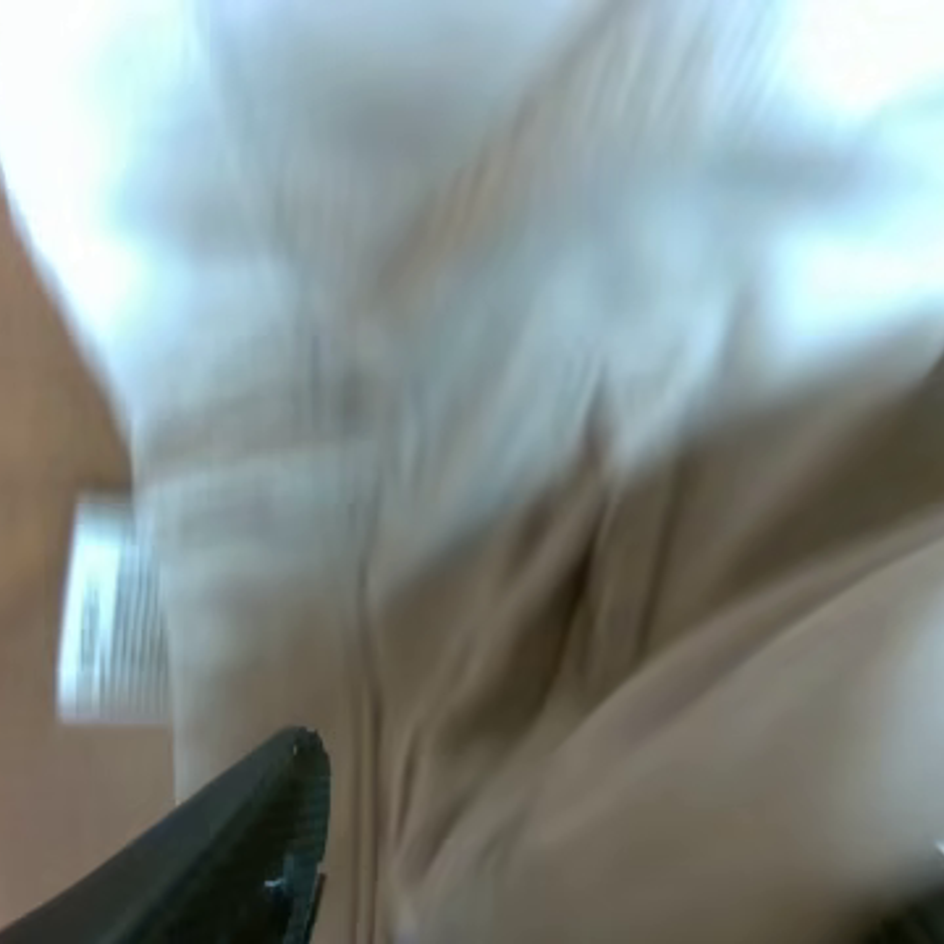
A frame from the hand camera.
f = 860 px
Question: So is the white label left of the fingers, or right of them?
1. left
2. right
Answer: 1.

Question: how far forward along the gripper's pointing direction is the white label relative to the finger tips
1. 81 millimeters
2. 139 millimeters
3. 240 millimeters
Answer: 1.

